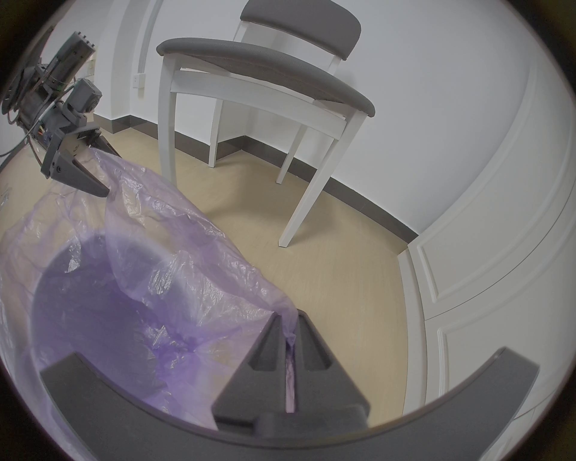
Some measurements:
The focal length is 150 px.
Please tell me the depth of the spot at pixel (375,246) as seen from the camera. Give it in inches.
I'd say 28.0 in.

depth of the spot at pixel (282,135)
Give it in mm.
Depth: 742 mm.

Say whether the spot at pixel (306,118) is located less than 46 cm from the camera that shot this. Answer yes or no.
Yes.

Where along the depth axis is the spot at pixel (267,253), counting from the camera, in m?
The spot at pixel (267,253) sits about 0.466 m away.

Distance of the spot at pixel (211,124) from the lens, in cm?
Maybe 52.3 cm.

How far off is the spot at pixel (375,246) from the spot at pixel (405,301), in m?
Approximately 0.297 m.

